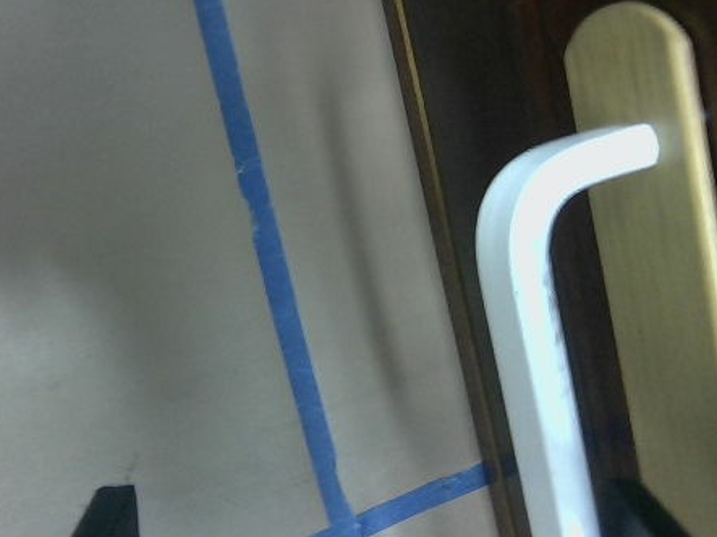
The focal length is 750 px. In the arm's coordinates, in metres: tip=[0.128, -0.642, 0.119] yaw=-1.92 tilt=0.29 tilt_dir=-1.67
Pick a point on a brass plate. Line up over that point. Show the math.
Brass plate: at (664, 322)
Where the gripper would land: (251, 375)
Gap right in the picture ≈ 0.065 m
Gap up in the picture ≈ 0.035 m
Picture right, in the arm's axes = (cos(yaw), sin(yaw)) = (cos(-1.92), sin(-1.92)) = (-0.342, -0.940)
Picture up, in the arm's axes = (-sin(yaw), cos(yaw)) = (0.940, -0.342)
Move = gap right × picture right + gap up × picture up = 0.065 × (-0.342, -0.940) + 0.035 × (0.940, -0.342) = (0.011, -0.073) m
New position = tip + move = (0.128, -0.642) + (0.011, -0.073) = (0.139, -0.715) m
Distance to move = √(0.011² + (-0.073)²) = 0.074 m
Lined up to begin with (within 0.02 m)? 0.074 ≥ 0.02, so no
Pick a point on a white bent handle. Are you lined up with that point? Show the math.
White bent handle: at (525, 322)
Where the gripper would land: (251, 375)
Gap right in the picture ≈ 0.026 m
Gap up in the picture ≈ 0.039 m
Picture right, in the arm's axes = (cos(yaw), sin(yaw)) = (cos(-1.92), sin(-1.92)) = (-0.342, -0.940)
Picture up, in the arm's axes = (-sin(yaw), cos(yaw)) = (0.940, -0.342)
Move = gap right × picture right + gap up × picture up = 0.026 × (-0.342, -0.940) + 0.039 × (0.940, -0.342) = (0.028, -0.038) m
New position = tip + move = (0.128, -0.642) + (0.028, -0.038) = (0.156, -0.680) m
Distance to move = √(0.028² + (-0.038)²) = 0.047 m
Lined up (within 0.02 m)? 0.047 ≥ 0.02, so no
